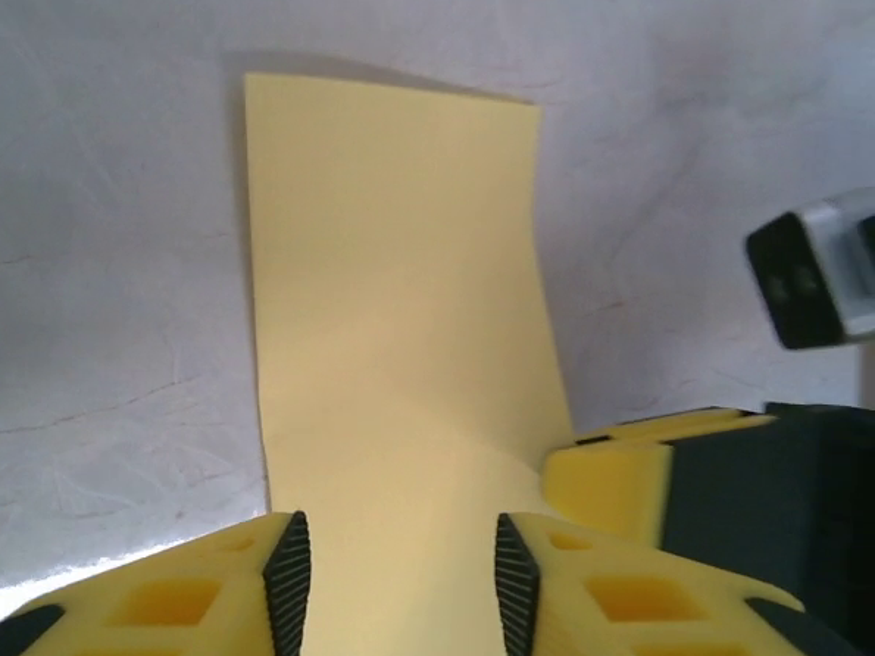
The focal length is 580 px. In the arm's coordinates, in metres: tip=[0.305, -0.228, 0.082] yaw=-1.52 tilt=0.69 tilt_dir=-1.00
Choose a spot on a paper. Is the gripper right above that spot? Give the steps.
Paper: at (390, 264)
Where the gripper would land: (245, 436)
Error right in the picture ≈ 0.044 m
Error up in the picture ≈ 0.042 m
Picture right, in the arm's axes = (cos(yaw), sin(yaw)) = (cos(-1.52), sin(-1.52)) = (0.051, -0.999)
Picture up, in the arm's axes = (-sin(yaw), cos(yaw)) = (0.999, 0.051)
Move = error right × picture right + error up × picture up = 0.044 × (0.051, -0.999) + 0.042 × (0.999, 0.051) = (0.044, -0.042) m
Target = tip + move = (0.305, -0.228) + (0.044, -0.042) = (0.349, -0.270) m
Distance to move = √(0.044² + (-0.042)²) = 0.061 m
Lined up (within 0.02 m)? 0.061 ≥ 0.02, so no
